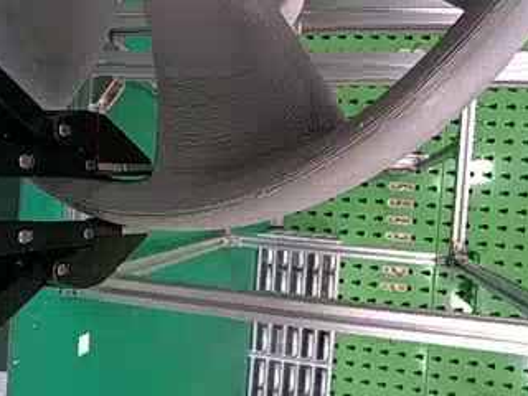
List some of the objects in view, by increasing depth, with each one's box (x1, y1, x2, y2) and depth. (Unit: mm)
1. white paper piece: [78, 333, 91, 356], 343 mm
2. metal roller track: [248, 249, 340, 396], 967 mm
3. green perforated pegboard: [434, 266, 526, 318], 1041 mm
4. green perforated pegboard: [284, 86, 444, 252], 1064 mm
5. green perforated pegboard: [338, 259, 434, 309], 1087 mm
6. green perforated pegboard: [332, 335, 427, 396], 1093 mm

